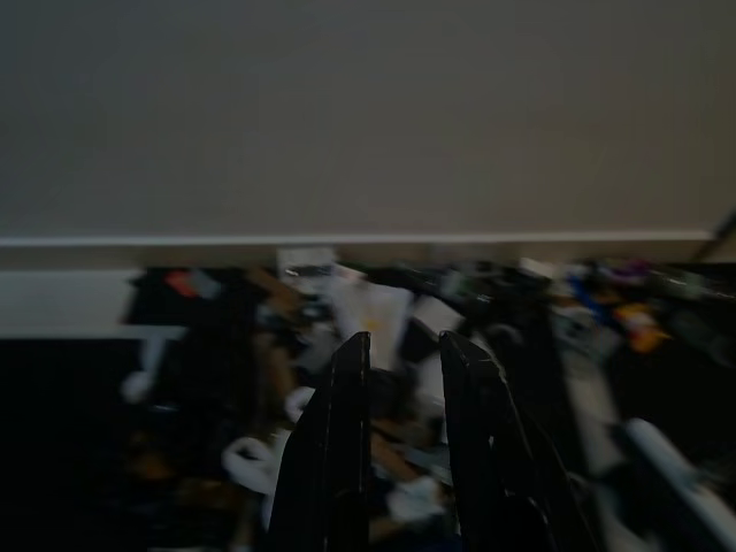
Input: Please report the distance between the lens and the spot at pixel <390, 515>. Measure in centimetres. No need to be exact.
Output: I'd say 62 cm.
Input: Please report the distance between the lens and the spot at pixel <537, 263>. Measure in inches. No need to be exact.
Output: Close to 33 in.
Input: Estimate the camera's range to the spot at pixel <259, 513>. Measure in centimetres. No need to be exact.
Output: I'd estimate 62 cm.
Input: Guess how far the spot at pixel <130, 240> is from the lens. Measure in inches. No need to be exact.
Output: The depth is 31 in.
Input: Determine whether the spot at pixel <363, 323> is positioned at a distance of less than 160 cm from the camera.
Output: yes
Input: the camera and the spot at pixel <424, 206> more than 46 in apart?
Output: no
